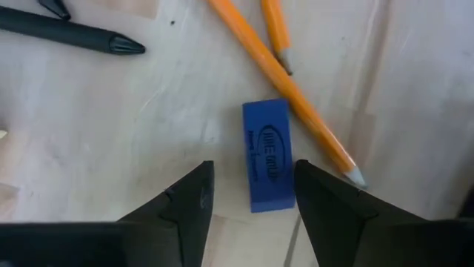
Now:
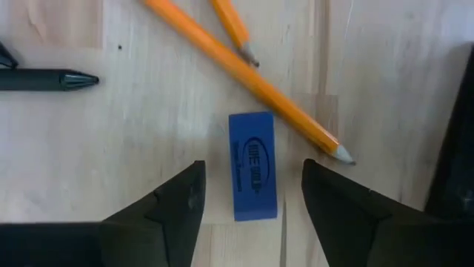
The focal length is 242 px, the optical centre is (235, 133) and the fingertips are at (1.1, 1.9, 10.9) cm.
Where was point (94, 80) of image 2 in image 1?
[141, 49]
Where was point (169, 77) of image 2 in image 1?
[214, 62]
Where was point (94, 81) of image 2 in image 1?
[141, 50]
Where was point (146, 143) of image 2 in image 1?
[177, 120]
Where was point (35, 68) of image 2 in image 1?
[86, 25]
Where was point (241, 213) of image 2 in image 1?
[257, 204]
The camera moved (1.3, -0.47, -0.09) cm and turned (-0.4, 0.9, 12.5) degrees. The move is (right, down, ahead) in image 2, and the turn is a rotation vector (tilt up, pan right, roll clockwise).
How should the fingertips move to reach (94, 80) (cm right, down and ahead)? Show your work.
Same point in image 1: (141, 49)
Lens distortion: small
With the camera's turn undone = (141, 49) rotated by (0.4, -0.9, -12.5) degrees = (120, 70)
Parallax in x = 120 − 94 = 26 px
Pixels from centre = 120 − 235 = -115 px
Depth = (focal length × move right − pixels from centre × move ahead) ÷ parallax = (242 × 1.3 − (-115) × (-0.09)) ÷ 26 = (314.6 − 10.35) ÷ 26 = 304.25 ÷ 26 = 11.7 cm
Right of the camera = (x − centre x) × depth ÷ focal length = (94 − 235) × 11.7 ÷ 242 = -6.8 cm
Down from the camera = (y − centre y) × depth ÷ focal length = (80 − 133) × 11.7 ÷ 242 = -2.6 cm
Offset = (right, down, depth) − fingertips = (-6.8, -2.6, 11.7) − (1.1, 1.9, 10.9) = (-7.9, -4.5, 0.8) cm
Between the fingers? no
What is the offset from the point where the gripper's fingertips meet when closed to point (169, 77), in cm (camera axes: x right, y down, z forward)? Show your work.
Same point in image 1: (214, 62)
Lens distortion: small
With the camera's turn undone = (214, 62) rotated by (0.4, -0.9, -12.5) degrees = (195, 67)
Parallax in x = 195 − 169 = 26 px
Pixels from centre = 195 − 235 = -40 px
Depth = (focal length × move right − pixels from centre × move ahead) ÷ parallax = (242 × 1.3 − (-40) × (-0.09)) ÷ 26 = (314.6 − 3.6) ÷ 26 = 311 ÷ 26 = 12.0 cm
Right of the camera = (x − centre x) × depth ÷ focal length = (169 − 235) × 12.0 ÷ 242 = -3.3 cm
Down from the camera = (y − centre y) × depth ÷ focal length = (77 − 133) × 12.0 ÷ 242 = -2.8 cm
Offset = (right, down, depth) − fingertips = (-3.3, -2.8, 12.0) − (1.1, 1.9, 10.9) = (-4.4, -4.7, 1.1) cm
Between the fingers? no
